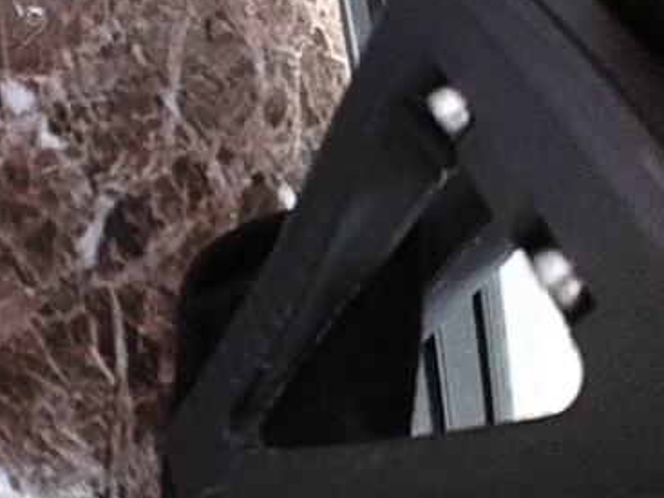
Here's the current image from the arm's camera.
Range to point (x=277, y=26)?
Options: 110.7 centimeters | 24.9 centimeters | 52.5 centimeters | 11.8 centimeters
11.8 centimeters
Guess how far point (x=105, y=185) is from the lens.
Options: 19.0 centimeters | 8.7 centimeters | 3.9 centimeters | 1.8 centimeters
8.7 centimeters
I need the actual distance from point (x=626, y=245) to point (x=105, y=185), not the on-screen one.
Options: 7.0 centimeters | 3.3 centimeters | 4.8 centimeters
7.0 centimeters
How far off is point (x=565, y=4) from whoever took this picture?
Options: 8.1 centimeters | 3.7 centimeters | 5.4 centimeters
5.4 centimeters
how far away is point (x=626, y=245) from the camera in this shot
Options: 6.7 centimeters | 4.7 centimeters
4.7 centimeters
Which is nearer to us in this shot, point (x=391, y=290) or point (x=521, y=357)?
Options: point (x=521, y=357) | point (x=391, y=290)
point (x=391, y=290)
